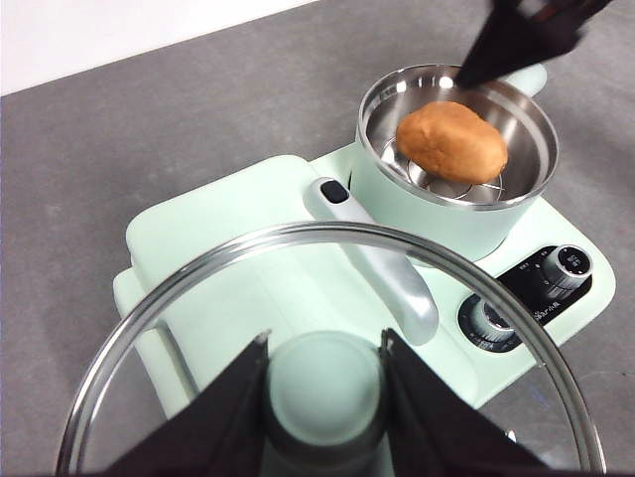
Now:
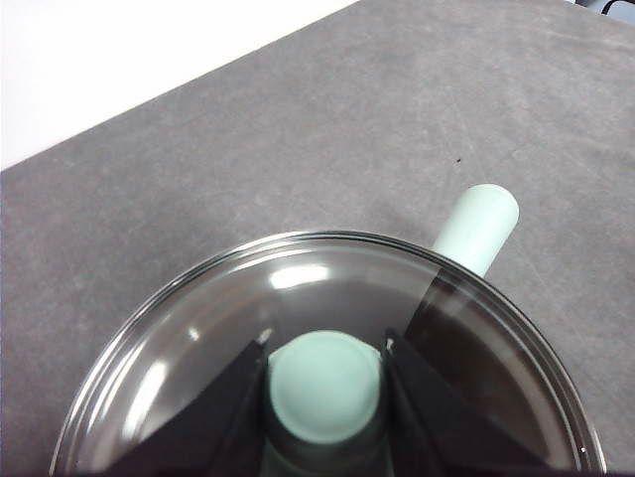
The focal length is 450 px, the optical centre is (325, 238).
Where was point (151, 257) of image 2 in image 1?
[312, 98]
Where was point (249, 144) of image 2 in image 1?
[373, 44]
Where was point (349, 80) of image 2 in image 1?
[446, 14]
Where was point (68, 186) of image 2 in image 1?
[257, 50]
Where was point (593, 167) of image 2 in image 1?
[606, 97]
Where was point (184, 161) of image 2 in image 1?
[330, 47]
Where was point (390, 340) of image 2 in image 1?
on the gripper
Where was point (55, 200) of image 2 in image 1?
[249, 56]
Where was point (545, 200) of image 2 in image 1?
[568, 110]
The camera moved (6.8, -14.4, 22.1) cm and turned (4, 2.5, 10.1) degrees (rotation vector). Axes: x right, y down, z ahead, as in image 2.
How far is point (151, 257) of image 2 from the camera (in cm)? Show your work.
Match in image 1: (312, 98)
Lens distortion: small
Without the rotation = (312, 98) rotated by (-4, -2.5, -10.1) degrees = (272, 137)
Disparity in x = 272 − 151 = 121 px
Pixels from centre = 272 − 325 = -53 px
Depth = (focal length × move right − pixels from centre × move ahead) / disparity = (450 × 6.8 − (-53) × 22.1) / 121 = (3060 − (-1171.3)) / 121 = 4231.3 / 121 = 35.0 cm
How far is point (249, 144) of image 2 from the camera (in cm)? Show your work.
Match in image 1: (373, 44)
Lens distortion: small
Without the rotation = (373, 44) rotated by (-4, -2.5, -10.1) degrees = (321, 77)
Disparity in x = 321 − 249 = 72 px
Pixels from centre = 321 − 325 = -4 px
Depth = (focal length × move right − pixels from centre × move ahead) / disparity = (450 × 6.8 − (-4) × 22.1) / 72 = (3060 − (-88.4)) / 72 = 3148.4 / 72 = 43.7 cm
